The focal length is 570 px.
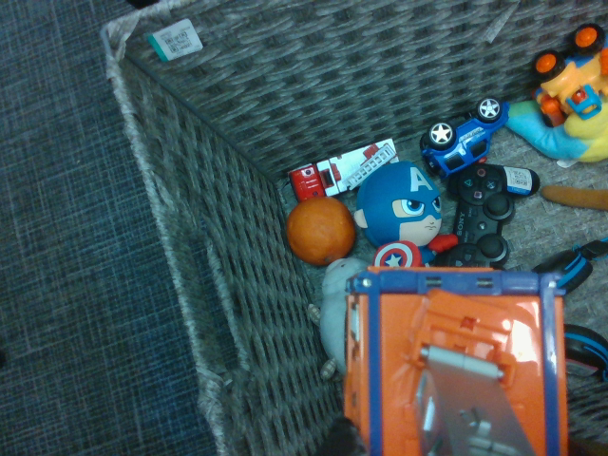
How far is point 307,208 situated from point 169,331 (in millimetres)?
142

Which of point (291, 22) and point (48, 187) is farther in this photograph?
point (48, 187)

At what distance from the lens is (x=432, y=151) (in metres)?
0.358

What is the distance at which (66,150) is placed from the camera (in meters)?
0.471

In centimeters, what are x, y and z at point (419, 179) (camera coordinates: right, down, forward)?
(6.8, -2.6, 34.5)

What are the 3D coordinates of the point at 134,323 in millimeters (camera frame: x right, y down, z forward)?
(-124, 74, 421)

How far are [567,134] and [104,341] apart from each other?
343 millimetres

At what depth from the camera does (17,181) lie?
47.2cm

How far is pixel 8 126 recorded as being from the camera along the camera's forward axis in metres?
0.487

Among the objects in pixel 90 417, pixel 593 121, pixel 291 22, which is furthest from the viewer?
pixel 90 417

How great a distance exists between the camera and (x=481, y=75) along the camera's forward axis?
333 millimetres

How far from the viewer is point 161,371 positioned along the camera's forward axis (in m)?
0.407

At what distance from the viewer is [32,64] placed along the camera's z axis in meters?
0.499

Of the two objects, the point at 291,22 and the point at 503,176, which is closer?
the point at 291,22

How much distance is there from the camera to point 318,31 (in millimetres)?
251

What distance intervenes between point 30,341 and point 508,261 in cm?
34.5

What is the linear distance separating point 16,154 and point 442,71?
0.353m

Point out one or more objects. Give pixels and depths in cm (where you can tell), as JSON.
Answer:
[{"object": "black game controller", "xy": [483, 204], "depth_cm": 35.3}, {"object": "small blue car", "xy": [463, 134], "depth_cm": 35.3}, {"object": "orange ball", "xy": [320, 230], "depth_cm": 35.3}, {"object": "toy car", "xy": [456, 366]}]
